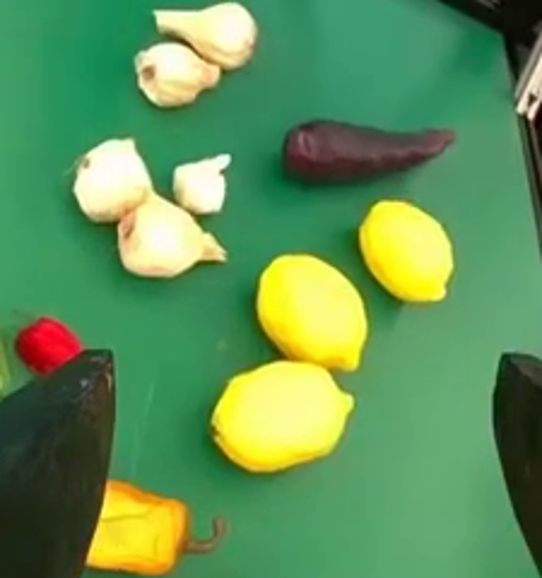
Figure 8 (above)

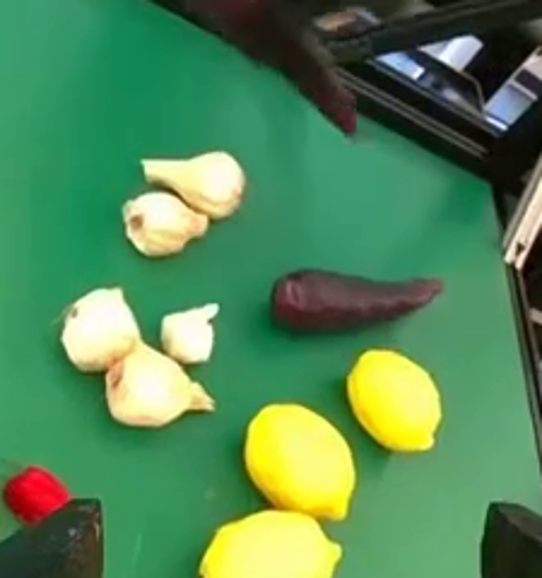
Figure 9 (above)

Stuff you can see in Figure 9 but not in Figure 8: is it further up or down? Up
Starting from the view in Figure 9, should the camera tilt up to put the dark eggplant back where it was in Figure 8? No
